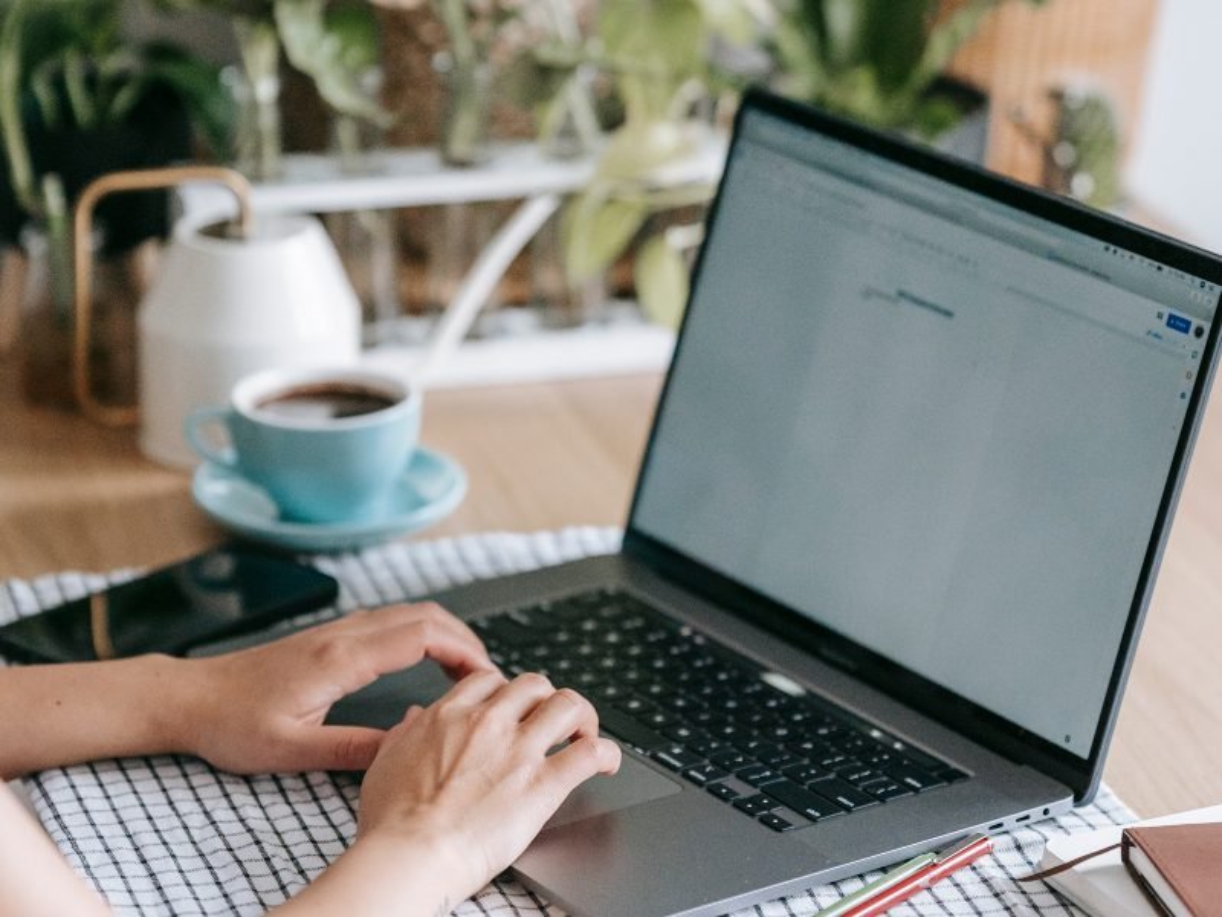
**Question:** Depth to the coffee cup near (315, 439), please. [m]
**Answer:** 1.529

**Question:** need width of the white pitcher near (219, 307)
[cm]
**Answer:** 16.9

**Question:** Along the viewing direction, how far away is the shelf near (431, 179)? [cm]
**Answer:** 175.9

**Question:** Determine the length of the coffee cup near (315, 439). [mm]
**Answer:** 124

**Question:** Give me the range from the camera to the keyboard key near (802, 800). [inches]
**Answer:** 50.2

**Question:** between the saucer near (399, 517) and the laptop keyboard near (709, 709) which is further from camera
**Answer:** saucer

